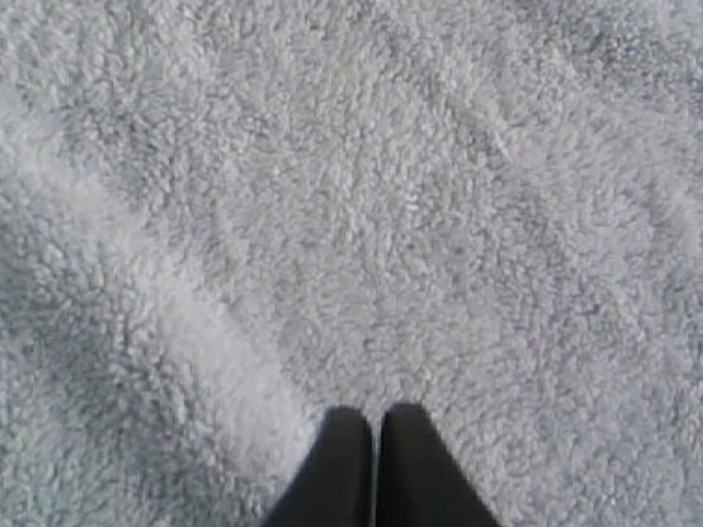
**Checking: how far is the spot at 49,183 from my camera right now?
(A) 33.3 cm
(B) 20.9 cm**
(B) 20.9 cm

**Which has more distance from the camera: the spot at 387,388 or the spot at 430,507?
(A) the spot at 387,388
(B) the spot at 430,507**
(A) the spot at 387,388

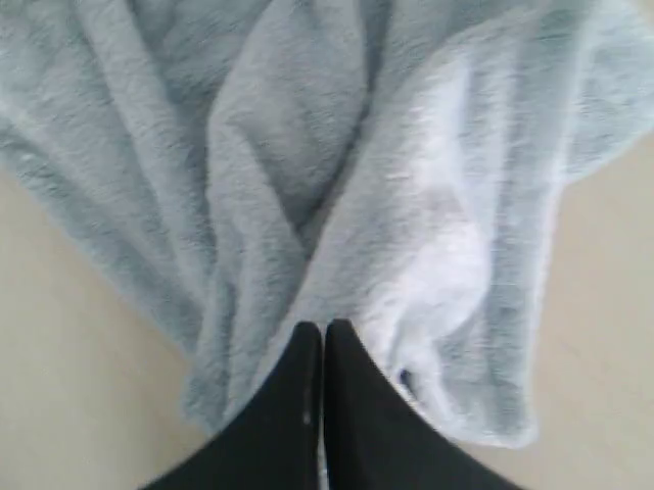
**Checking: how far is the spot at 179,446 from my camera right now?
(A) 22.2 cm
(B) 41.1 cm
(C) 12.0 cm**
(A) 22.2 cm

